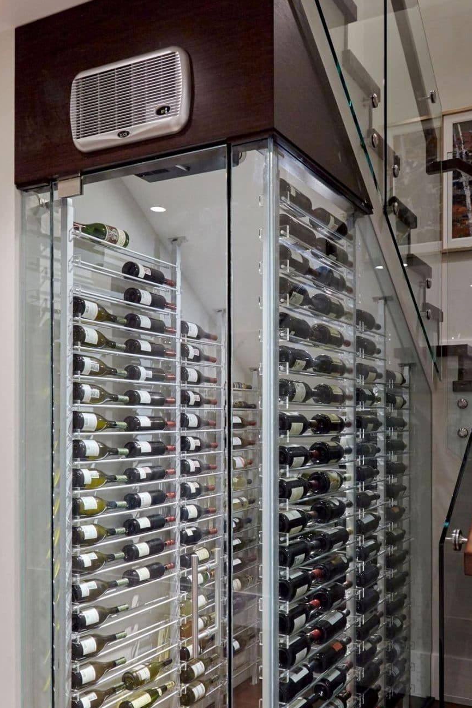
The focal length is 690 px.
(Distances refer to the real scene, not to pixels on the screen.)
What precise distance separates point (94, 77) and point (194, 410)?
115cm

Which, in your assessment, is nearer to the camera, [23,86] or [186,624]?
[186,624]

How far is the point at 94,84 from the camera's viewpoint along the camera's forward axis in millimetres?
2404

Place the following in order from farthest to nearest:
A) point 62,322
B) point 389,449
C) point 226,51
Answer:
1. point 389,449
2. point 62,322
3. point 226,51

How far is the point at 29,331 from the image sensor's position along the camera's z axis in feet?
8.57

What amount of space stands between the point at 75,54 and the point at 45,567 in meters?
1.79

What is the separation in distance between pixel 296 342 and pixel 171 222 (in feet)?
1.83

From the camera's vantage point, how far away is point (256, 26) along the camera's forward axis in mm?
2075

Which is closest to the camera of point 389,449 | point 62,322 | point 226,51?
point 226,51

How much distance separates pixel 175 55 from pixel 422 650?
286 centimetres

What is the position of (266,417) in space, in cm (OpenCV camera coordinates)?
(9, 19, 208)

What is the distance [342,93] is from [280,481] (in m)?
1.41

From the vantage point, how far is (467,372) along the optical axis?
131 inches

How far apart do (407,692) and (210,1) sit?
9.75 ft

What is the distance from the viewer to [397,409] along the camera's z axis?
309 centimetres

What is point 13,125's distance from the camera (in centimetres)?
267

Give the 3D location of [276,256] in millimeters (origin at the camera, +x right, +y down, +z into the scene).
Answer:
(124, -290, 2123)

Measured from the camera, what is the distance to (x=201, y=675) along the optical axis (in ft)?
6.99

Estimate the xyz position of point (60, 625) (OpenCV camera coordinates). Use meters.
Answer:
(-0.63, 0.97, 2.45)

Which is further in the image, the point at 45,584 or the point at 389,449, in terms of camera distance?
the point at 389,449

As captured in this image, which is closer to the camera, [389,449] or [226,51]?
[226,51]

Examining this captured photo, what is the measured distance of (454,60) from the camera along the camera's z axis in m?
4.31

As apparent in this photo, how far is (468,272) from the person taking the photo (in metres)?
3.37
